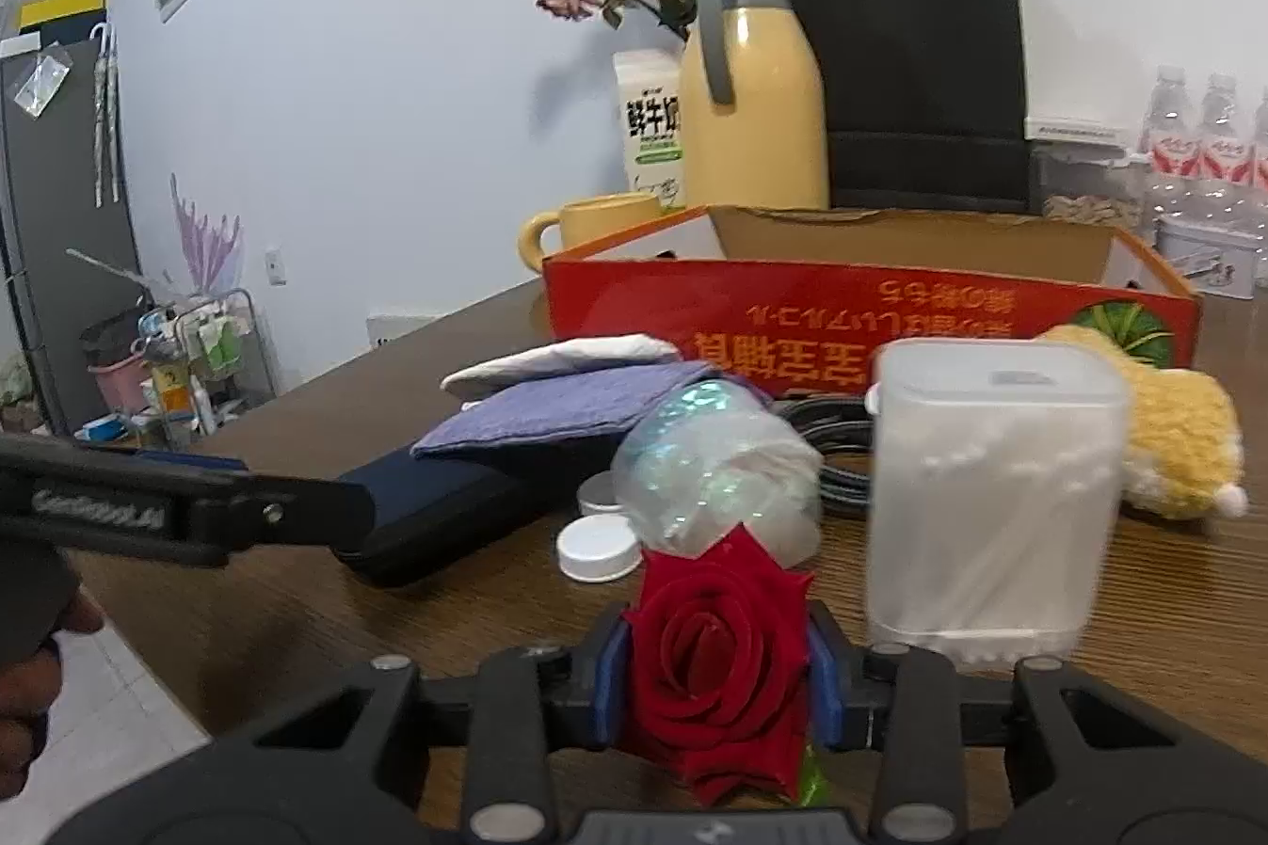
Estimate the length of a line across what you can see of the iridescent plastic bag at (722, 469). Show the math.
Physical span ≈ 6.2 cm
Opposite edges: (613, 458), (819, 479)
Apparent span = sqrt((819 - 613)^2 + (479 - 458)^2) = 207 px
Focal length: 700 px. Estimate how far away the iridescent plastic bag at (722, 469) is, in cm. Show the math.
Distance = focal length * physical span / apparent span = 700 * 6.2 / 207 = 21.0 cm
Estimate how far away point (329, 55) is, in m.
1.081
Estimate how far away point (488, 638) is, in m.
0.209
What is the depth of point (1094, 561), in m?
0.162
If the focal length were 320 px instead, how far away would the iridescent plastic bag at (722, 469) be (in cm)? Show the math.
Distance = focal length * physical span / apparent span = 320 * 6.2 / 207 = 9.6 cm
